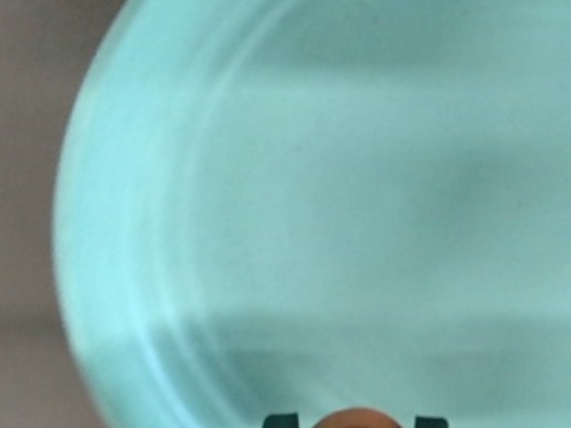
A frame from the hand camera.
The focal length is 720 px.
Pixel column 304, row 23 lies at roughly 150 millimeters from the camera.
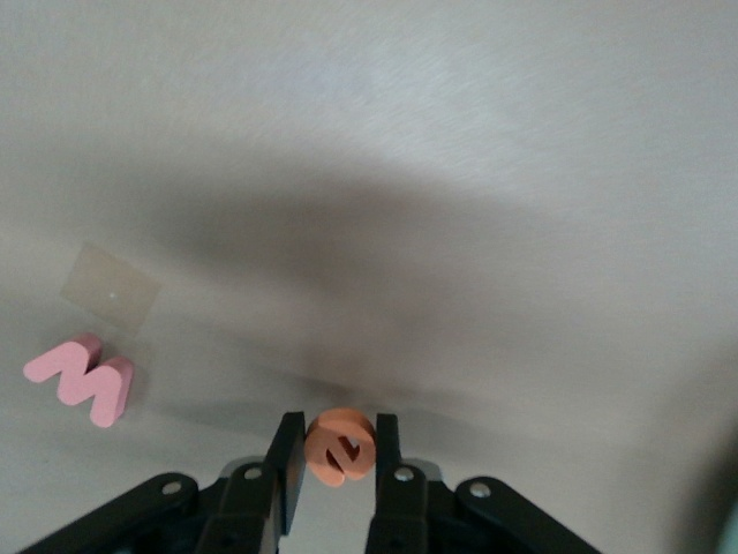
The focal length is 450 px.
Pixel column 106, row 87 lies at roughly 141 millimeters from the camera.
